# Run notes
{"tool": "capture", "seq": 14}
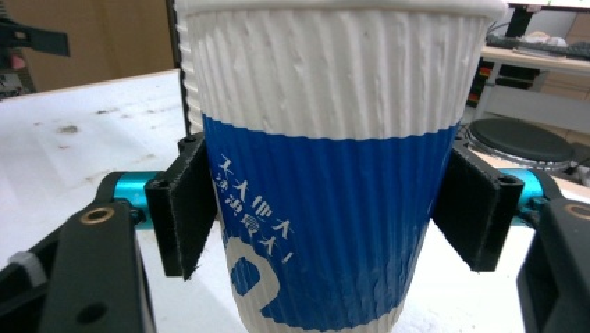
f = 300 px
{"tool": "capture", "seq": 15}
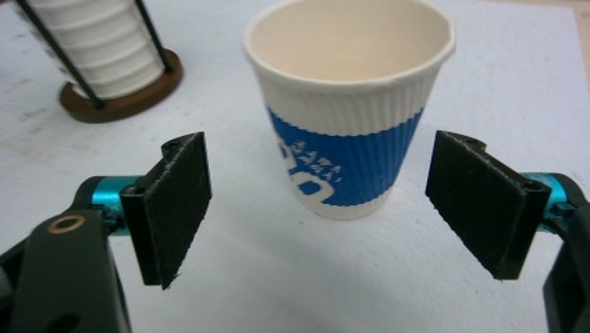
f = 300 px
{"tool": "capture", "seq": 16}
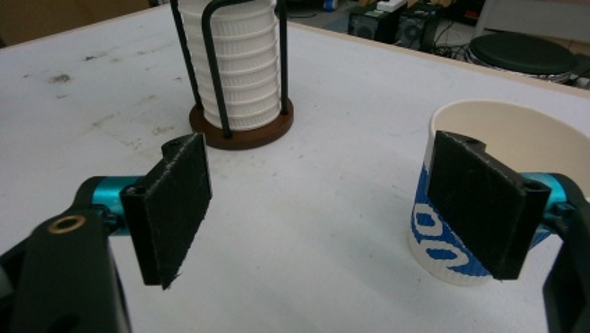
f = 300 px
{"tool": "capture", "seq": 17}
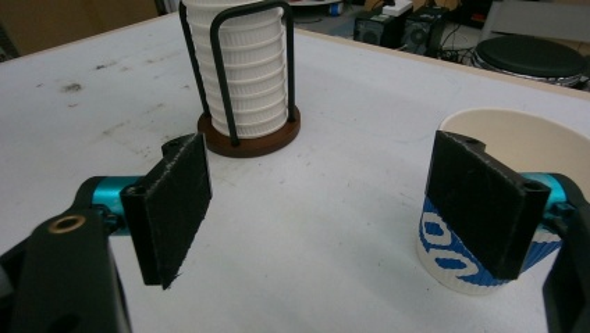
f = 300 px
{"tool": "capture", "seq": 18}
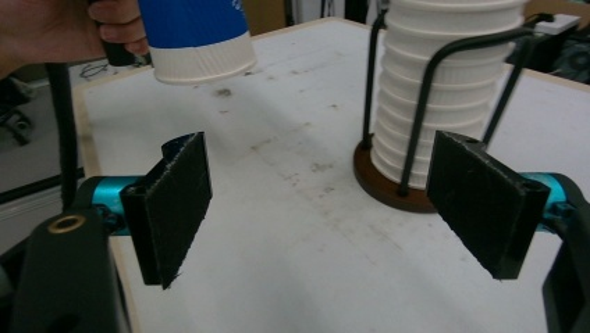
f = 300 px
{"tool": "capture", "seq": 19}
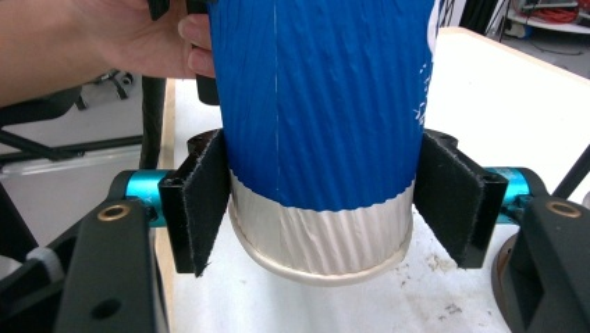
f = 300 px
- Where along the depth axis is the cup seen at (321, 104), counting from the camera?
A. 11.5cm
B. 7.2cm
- B
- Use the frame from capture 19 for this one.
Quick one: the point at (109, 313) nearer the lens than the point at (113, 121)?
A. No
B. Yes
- B
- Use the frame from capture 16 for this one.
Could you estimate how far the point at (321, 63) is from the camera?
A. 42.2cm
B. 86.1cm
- A
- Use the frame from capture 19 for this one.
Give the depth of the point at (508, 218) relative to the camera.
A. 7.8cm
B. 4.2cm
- A
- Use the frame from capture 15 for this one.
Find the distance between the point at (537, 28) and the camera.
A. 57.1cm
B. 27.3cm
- B
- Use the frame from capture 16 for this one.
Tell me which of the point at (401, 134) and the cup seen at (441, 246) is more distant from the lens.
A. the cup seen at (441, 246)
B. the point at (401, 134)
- B
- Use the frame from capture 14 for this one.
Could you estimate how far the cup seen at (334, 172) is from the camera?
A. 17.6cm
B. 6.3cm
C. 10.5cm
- B
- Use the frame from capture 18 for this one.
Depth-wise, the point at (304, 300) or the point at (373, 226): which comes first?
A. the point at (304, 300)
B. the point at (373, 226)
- A
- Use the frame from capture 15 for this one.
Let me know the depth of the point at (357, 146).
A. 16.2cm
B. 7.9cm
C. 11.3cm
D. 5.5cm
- C
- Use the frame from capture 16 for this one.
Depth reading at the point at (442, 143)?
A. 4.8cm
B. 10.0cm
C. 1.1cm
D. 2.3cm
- B
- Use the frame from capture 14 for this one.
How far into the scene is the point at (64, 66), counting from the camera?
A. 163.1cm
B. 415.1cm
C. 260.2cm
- A
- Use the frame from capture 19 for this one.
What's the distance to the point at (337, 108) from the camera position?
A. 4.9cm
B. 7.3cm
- B
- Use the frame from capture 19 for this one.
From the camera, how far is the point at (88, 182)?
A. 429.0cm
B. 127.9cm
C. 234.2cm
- B
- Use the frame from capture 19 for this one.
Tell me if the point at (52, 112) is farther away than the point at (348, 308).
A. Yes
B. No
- A
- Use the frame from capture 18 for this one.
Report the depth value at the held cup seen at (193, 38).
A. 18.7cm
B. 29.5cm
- A
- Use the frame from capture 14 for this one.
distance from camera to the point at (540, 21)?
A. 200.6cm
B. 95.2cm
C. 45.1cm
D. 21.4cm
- A
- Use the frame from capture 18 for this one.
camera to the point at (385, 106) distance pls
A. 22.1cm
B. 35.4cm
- A
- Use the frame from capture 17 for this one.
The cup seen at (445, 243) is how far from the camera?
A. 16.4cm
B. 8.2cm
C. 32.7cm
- A
